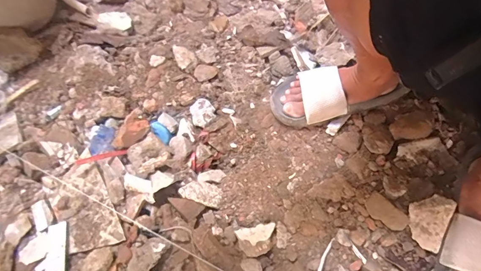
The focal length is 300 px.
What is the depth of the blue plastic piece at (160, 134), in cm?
57.1
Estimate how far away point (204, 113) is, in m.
0.571
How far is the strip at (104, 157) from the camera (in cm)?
52.1
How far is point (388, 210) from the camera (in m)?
0.483
